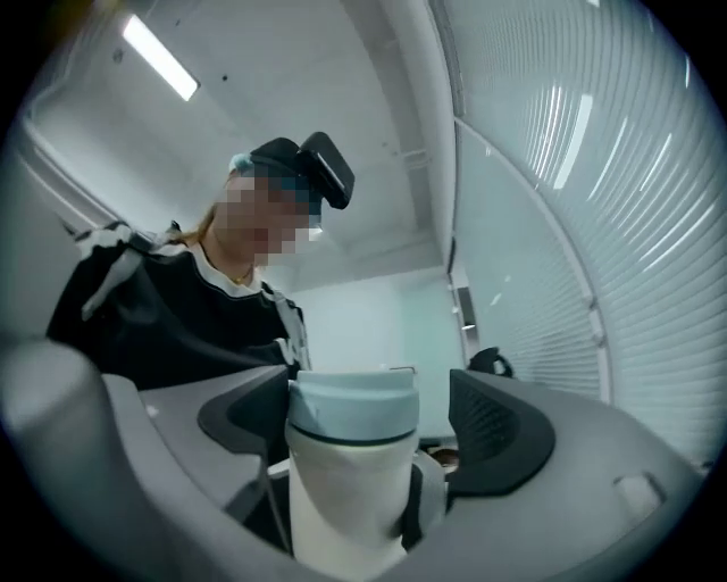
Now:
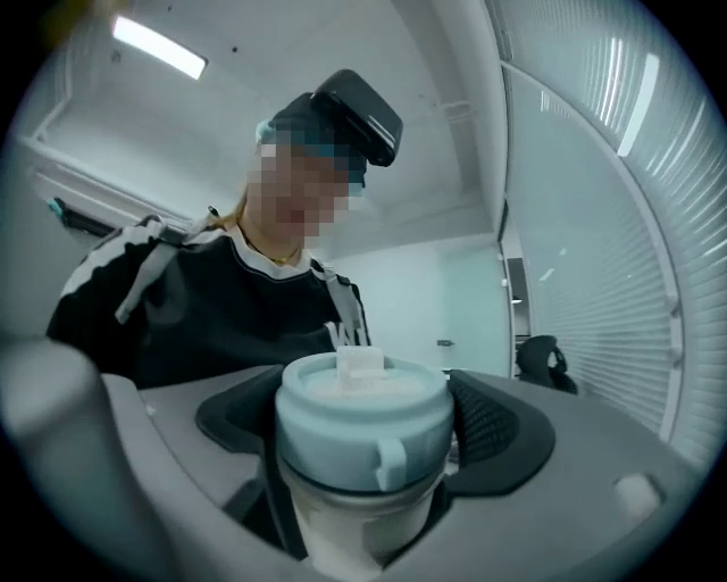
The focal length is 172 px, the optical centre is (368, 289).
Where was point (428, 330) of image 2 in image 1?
[387, 355]
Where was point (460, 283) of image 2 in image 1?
[416, 312]
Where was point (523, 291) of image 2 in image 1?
[472, 317]
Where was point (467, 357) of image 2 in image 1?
[425, 379]
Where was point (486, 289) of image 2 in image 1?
[439, 317]
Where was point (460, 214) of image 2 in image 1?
[414, 250]
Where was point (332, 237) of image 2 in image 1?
[293, 268]
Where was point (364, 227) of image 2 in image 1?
[324, 260]
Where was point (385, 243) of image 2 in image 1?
[345, 276]
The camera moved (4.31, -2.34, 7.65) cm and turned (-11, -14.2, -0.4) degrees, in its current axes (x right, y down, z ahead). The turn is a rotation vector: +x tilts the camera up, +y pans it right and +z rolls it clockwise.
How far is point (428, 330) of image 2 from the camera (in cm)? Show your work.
In image 1: (387, 355)
Lens distortion: small
Without the rotation = (387, 355) rotated by (11, 14.2, 0.4) degrees = (430, 322)
Parallax in y = 322 − 330 = -8 px, too small to triangulate
Estimated depth ≈ 218.2 cm
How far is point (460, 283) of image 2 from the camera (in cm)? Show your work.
In image 1: (416, 312)
Lens distortion: small
Without the rotation = (416, 312) rotated by (11, 14.2, 0.4) degrees = (466, 280)
Parallax in x = 466 − 460 = 6 px, too small to triangulate
Estimated depth ≈ 205.4 cm
